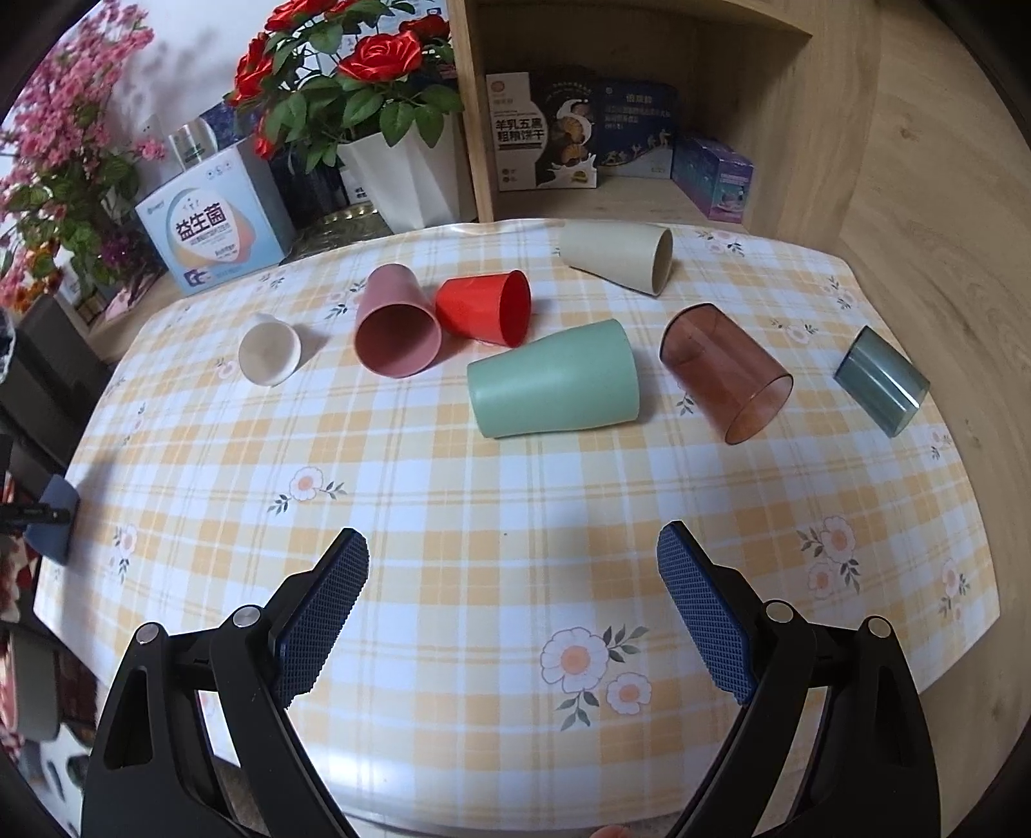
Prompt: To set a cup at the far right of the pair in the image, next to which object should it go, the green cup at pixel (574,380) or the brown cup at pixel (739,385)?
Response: the brown cup

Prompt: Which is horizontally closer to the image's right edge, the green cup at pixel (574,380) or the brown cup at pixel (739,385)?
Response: the brown cup

